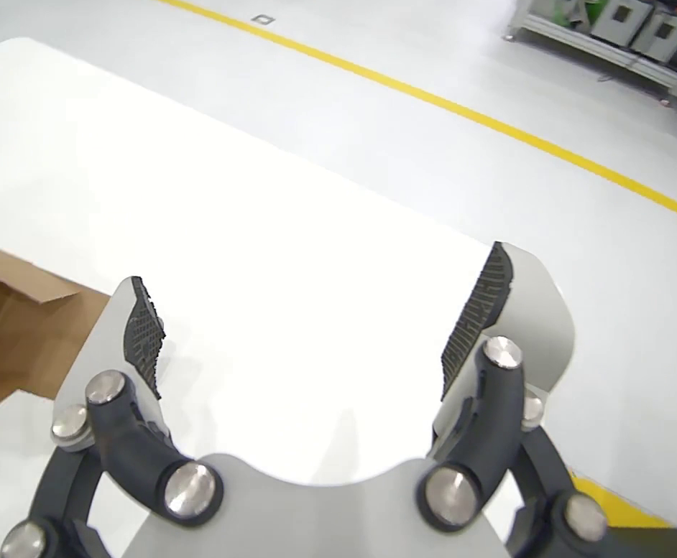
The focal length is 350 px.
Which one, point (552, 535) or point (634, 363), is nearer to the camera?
point (552, 535)

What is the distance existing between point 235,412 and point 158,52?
2.219m

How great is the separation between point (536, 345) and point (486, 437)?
0.096 feet

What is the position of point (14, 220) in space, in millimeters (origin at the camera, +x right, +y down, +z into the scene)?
(-364, -64, 359)

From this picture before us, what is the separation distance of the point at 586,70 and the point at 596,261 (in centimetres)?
171.1

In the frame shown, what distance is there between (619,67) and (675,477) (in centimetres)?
265.0

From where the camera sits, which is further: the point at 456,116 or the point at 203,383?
the point at 456,116

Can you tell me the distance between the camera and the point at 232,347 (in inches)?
12.45

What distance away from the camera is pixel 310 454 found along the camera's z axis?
0.279 metres

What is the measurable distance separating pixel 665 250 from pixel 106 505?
6.263 ft

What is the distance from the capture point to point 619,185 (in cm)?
155.1

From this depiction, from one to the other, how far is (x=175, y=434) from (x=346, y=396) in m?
0.141

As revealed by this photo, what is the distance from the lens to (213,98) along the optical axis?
1597 millimetres

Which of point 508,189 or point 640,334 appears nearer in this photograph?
point 640,334

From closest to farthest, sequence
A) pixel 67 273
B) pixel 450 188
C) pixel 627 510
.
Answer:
pixel 67 273 → pixel 627 510 → pixel 450 188

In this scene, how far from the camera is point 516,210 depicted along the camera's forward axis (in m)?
1.383

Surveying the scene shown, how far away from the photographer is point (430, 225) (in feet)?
1.393

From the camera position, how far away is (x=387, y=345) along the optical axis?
0.335 m

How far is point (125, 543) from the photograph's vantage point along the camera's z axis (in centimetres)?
23.6

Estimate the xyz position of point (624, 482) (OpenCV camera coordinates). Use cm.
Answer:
(77.3, 55.6, 91.8)

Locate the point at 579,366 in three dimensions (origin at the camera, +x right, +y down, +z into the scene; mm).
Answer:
(745, 277, 1076)

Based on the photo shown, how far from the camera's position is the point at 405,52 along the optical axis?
78.62 inches

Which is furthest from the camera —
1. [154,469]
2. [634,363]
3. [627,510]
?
[634,363]
